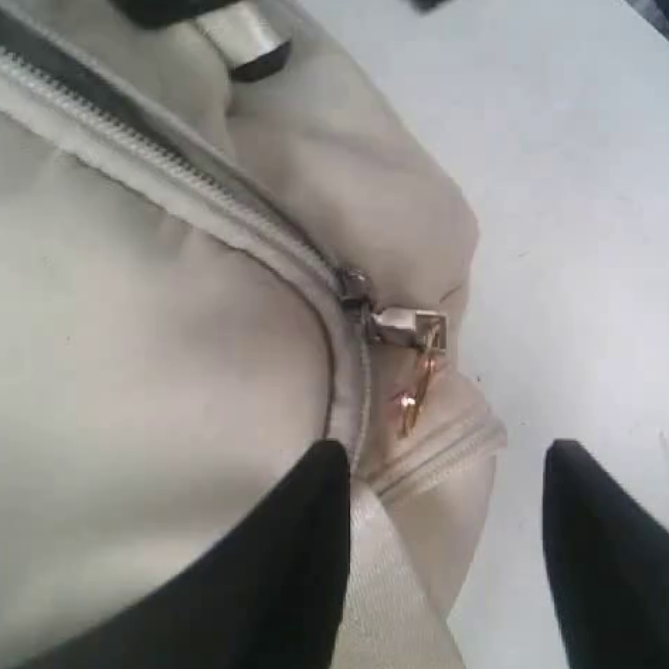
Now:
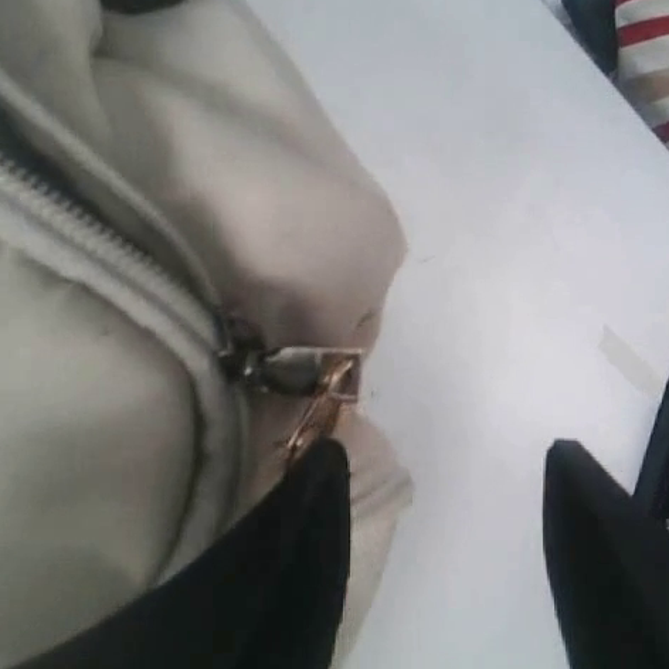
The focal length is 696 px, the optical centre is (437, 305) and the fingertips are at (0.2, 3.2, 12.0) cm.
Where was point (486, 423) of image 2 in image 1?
[582, 394]
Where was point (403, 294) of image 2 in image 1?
[494, 282]
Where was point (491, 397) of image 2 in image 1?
[585, 372]
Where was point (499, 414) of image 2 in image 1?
[594, 387]
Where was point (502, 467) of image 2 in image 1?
[599, 434]
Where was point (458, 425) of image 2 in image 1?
[553, 396]
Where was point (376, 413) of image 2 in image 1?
[469, 372]
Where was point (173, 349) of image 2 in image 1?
[309, 297]
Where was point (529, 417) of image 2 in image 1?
[624, 389]
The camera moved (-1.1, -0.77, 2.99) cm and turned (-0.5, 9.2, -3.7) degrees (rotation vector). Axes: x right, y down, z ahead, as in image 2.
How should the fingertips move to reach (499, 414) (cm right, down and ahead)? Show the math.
Same point in image 1: (594, 387)
Lens distortion: small, but the shift is too small to rely on once the turn is undone
Estimated depth ≈ 35.5 cm
Right of the camera = (x - centre x) × depth / focal length = (499 - 437) × 35.5 / 696 = 3.2 cm
Down from the camera = (y - centre y) × depth / focal length = (414 - 305) × 35.5 / 696 = 5.6 cm
From the fingertips = (right, down, depth) - fingertips = (3.2, 5.6, 35.5) - (0.2, 3.2, 12.0) = (3.0, 2.4, 23.5) cm
Would the fingertips close on that exact spot? no
